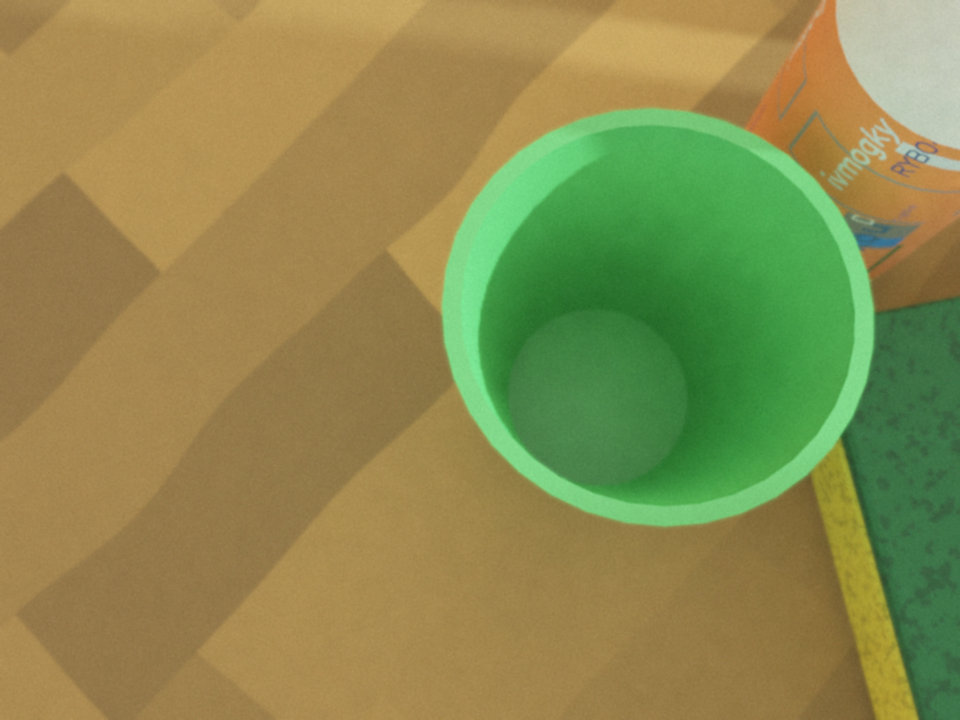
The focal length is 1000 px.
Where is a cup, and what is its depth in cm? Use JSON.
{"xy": [658, 317], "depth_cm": 23.4}
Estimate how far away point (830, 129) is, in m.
0.18
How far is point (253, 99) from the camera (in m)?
0.26
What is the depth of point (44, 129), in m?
0.26
